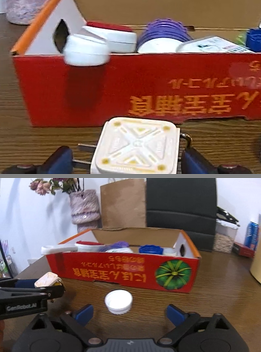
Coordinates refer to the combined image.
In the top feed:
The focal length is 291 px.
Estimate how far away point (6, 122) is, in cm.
25.0
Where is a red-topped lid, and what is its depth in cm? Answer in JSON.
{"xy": [108, 26], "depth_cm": 27.6}
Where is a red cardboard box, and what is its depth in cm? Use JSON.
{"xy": [191, 86], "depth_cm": 21.9}
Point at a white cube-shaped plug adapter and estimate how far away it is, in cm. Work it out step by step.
Pixel: (135, 164)
Opposite edges: (92, 158), (177, 167)
Span in the image = sqrt((177 - 92)^2 + (167 - 158)^2) = 85 px
Actual span: about 4.1 cm
Distance from the camera = focal length * actual span / span in the image = 291 * 4.1 / 85 = 14.0 cm
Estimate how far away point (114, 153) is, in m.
0.139
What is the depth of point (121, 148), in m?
0.142
